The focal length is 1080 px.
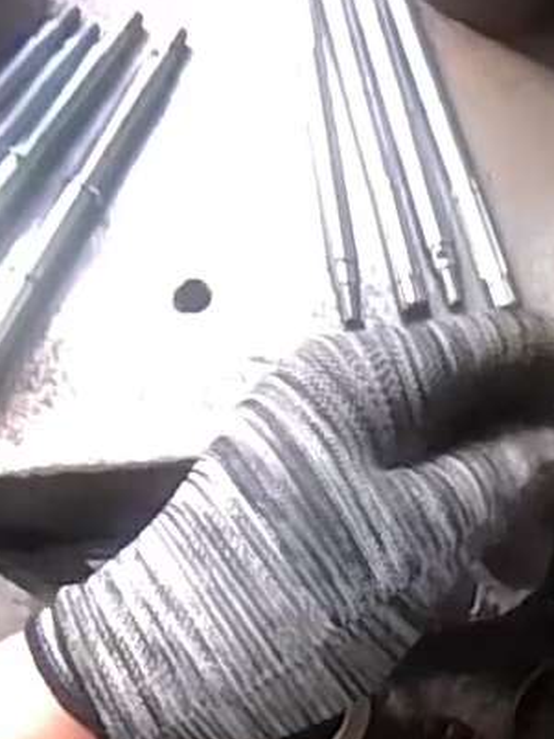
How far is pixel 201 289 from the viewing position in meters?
0.412

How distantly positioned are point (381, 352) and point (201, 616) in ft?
0.244

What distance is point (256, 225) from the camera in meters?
0.419

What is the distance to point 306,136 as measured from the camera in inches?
16.78

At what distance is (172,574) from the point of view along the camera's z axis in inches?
9.73

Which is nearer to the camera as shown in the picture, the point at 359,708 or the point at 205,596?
the point at 205,596

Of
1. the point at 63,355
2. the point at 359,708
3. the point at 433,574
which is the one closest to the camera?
the point at 433,574

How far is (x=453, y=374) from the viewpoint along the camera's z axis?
0.258 metres

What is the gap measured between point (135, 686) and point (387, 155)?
0.245 meters

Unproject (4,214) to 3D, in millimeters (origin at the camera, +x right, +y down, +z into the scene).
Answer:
(-98, -55, 423)

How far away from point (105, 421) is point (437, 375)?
17.6 cm

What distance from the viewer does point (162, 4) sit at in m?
0.458

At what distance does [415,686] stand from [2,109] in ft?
1.640

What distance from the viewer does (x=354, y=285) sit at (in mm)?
404

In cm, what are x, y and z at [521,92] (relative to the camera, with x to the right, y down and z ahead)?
(9.5, -10.6, 43.3)

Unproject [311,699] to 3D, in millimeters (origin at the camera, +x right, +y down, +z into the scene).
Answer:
(7, 74, 237)

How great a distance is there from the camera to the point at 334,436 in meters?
0.246

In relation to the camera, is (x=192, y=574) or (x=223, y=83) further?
(x=223, y=83)

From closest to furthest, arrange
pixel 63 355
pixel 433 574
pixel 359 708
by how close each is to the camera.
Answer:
pixel 433 574 < pixel 63 355 < pixel 359 708

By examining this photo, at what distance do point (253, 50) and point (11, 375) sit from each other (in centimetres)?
15.5

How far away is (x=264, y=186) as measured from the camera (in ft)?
1.388

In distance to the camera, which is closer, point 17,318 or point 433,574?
point 433,574
